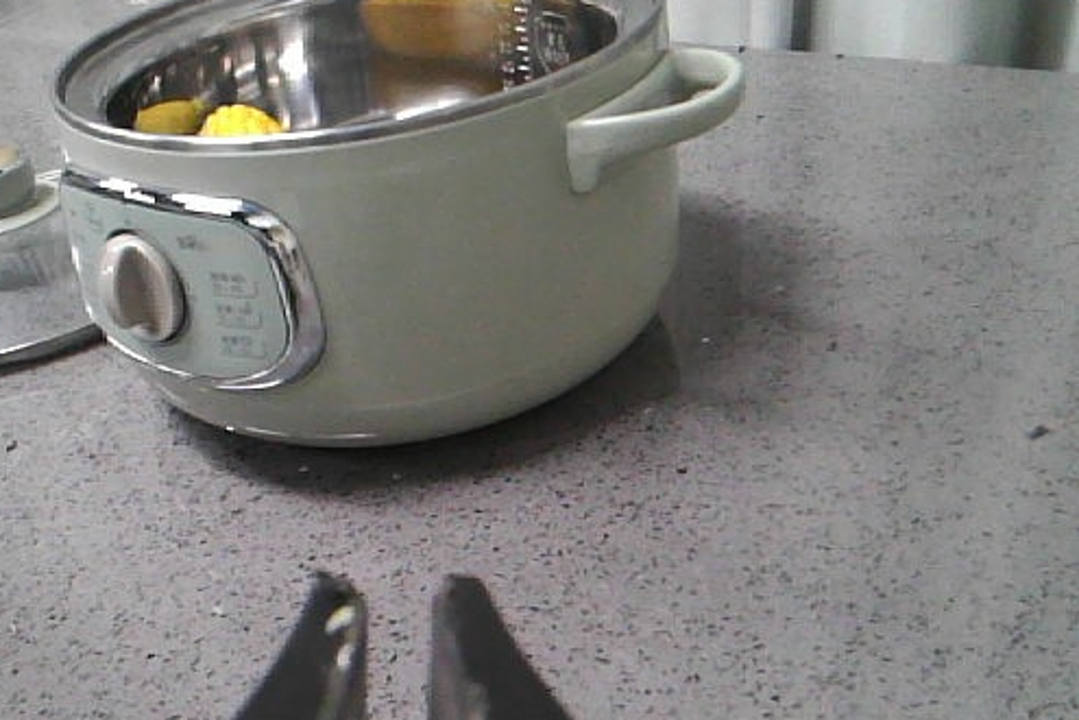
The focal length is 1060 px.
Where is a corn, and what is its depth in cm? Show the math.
Location: (238, 118)
Edge pixels: (205, 121), (277, 121)
Span in pixels = 277 - 205 = 72 px
Physical span ≈ 3.3 cm
Distance = focal length · physical span / span in pixels = 1060 · 3.3 / 72 = 48.6 cm
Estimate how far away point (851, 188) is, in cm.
53.0
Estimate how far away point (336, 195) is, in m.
0.331
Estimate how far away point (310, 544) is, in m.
0.374
